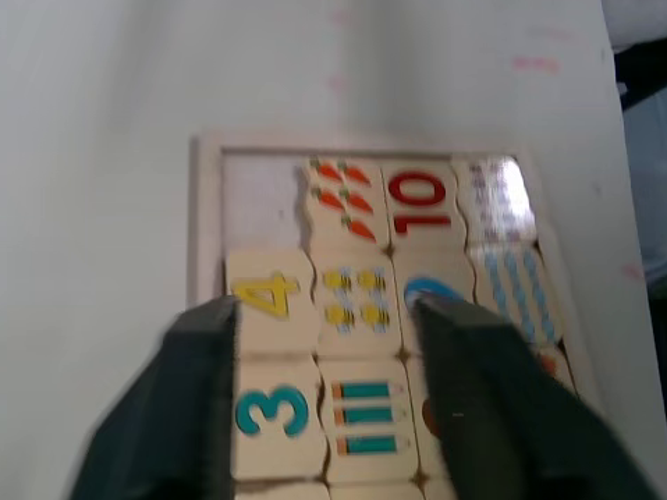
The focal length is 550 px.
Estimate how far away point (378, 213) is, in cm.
19.0
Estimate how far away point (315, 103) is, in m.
0.211
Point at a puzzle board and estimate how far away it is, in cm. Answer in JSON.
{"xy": [327, 230], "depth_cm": 18.6}
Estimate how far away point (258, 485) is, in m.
0.150
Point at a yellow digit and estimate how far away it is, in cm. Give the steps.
Location: (263, 293)
Edges: (240, 279), (287, 299)
Span in pixels = sqrt((287 - 240)**2 + (299 - 279)**2) = 51 px
Real span ~ 1.6 cm
Depth = focal length * real span / span in pixels = 550 * 1.6 / 51 = 17.3 cm
